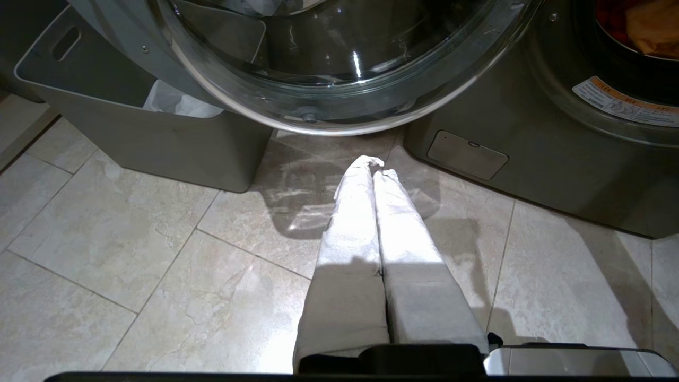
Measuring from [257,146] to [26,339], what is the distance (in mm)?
592

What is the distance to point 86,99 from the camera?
0.574 meters

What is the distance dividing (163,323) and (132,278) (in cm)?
12.3

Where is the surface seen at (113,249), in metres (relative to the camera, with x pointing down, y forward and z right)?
(0.119, 0.754, -0.503)

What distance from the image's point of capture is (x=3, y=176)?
32.02 inches

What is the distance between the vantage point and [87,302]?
0.703m

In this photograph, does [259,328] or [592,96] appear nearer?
[592,96]

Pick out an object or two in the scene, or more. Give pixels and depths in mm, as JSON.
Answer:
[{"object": "tiled floor", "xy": [132, 255], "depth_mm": 750}, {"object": "grey bin", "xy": [158, 138], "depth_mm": 654}]

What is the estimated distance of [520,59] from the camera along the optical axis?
566 millimetres

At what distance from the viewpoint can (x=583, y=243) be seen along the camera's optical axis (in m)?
0.830

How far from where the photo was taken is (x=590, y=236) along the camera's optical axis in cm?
84.0

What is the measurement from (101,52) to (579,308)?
1182mm

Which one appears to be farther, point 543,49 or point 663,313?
point 663,313

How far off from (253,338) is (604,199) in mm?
806

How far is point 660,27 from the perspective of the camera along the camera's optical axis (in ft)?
1.889

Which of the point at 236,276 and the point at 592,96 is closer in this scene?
the point at 592,96

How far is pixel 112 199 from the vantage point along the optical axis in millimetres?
803

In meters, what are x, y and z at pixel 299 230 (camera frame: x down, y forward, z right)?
(0.081, 0.799, -0.100)
